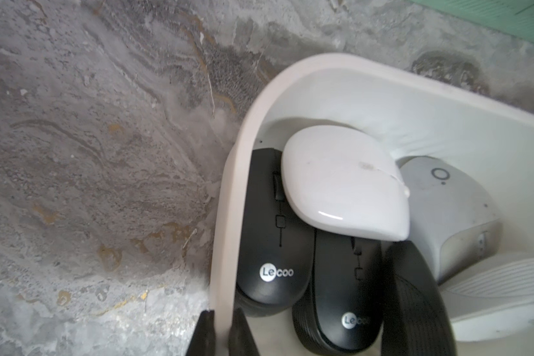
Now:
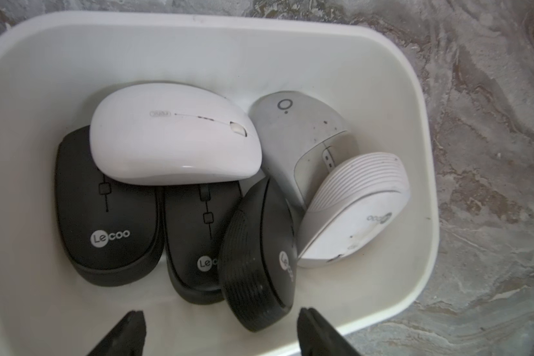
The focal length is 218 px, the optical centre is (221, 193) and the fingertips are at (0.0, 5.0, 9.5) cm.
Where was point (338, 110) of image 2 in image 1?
[490, 193]
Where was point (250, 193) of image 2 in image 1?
[396, 256]
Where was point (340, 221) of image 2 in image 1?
[497, 316]
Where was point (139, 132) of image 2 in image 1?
[342, 180]
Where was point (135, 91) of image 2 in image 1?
[335, 134]
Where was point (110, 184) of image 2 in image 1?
[285, 218]
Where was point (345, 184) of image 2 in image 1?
[517, 281]
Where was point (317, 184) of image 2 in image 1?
[463, 265]
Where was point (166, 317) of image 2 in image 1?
out of view
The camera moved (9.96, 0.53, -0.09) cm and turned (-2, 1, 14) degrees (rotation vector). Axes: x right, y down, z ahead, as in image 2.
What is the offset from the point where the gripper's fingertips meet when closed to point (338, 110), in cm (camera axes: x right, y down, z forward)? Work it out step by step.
In image 1: (490, 193)
Lens distortion: small
Without the rotation = (490, 193) rotated by (2, -1, -14) degrees = (473, 122)
Disparity in x = 473 − 338 = 135 px
Pixels from centre = 473 − 221 = 252 px
Depth = (focal length × move right − pixels from centre × move ahead) ÷ disparity = (218 × 9.96 − 252 × (-0.09)) ÷ 135 = (2171.28 − (-22.68)) ÷ 135 = 2193.96 ÷ 135 = 16.3 cm
Right of the camera ≈ 8.8 cm
Down from the camera ≈ -5.8 cm
Offset = (right, down, depth) − fingertips = (8.8, -5.8, 16.3) − (0.0, 5.0, 9.5) = (8.8, -10.8, 6.8) cm
Between the fingers? no
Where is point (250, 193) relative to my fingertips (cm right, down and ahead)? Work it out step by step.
In image 1: (396, 256)
Lens distortion: small
Without the rotation = (396, 256) rotated by (2, -1, -14) degrees = (398, 204)
Disparity in x = 398 − 250 = 148 px
Pixels from centre = 398 − 221 = 177 px
Depth = (focal length × move right − pixels from centre × move ahead) ÷ disparity = (218 × 9.96 − 177 × (-0.09)) ÷ 148 = (2171.28 − (-15.93)) ÷ 148 = 2187.21 ÷ 148 = 14.8 cm
Right of the camera = (x − centre x) × depth ÷ focal length = (250 − 221) × 14.8 ÷ 218 = 2.0 cm
Down from the camera = (y − centre y) × depth ÷ focal length = (193 − 193) × 14.8 ÷ 218 = 0.0 cm
Offset = (right, down, depth) − fingertips = (2.0, 0.0, 14.8) − (0.0, 5.0, 9.5) = (2.0, -5.0, 5.3) cm
Between the fingers? no
